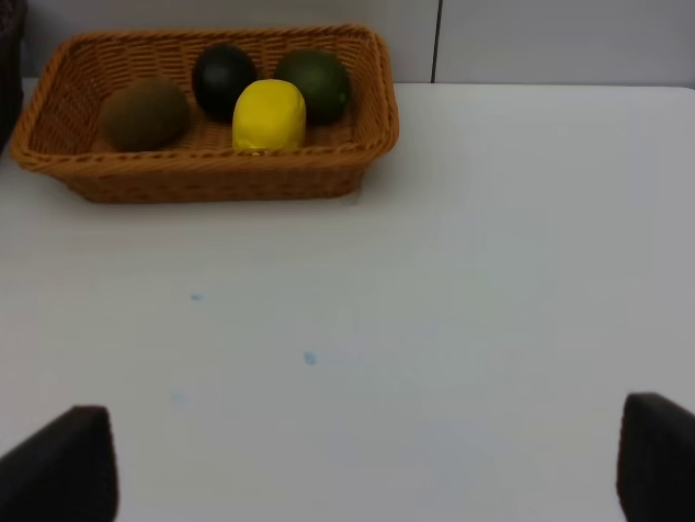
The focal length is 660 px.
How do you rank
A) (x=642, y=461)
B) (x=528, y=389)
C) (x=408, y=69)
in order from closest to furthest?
(x=642, y=461) < (x=528, y=389) < (x=408, y=69)

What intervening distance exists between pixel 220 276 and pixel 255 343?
6.9 cm

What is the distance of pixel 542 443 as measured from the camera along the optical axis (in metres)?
0.394

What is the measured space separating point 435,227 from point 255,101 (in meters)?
0.174

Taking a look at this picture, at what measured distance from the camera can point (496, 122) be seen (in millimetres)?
621

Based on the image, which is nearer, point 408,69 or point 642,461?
point 642,461

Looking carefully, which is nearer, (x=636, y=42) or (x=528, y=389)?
(x=528, y=389)

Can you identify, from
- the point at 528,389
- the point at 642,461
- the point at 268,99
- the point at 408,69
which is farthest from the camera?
the point at 408,69

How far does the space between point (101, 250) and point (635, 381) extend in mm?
390

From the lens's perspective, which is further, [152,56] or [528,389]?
[152,56]

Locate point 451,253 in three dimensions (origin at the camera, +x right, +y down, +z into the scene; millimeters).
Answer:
(79, -5, 504)

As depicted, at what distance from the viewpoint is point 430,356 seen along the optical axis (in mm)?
438

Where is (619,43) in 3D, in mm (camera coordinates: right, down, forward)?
(256, -204, 629)

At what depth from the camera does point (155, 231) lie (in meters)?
0.522

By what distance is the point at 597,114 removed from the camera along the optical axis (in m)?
0.628

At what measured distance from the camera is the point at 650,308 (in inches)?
18.33

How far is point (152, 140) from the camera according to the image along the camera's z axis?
56.3cm

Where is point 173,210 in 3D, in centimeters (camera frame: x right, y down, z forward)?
(-14.1, -4.1, 53.9)

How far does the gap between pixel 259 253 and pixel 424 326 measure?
140mm

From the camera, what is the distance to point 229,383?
1.394 ft

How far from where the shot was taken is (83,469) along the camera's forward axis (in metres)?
0.106

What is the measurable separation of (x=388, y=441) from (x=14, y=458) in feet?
1.044

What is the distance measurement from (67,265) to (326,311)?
0.200 m
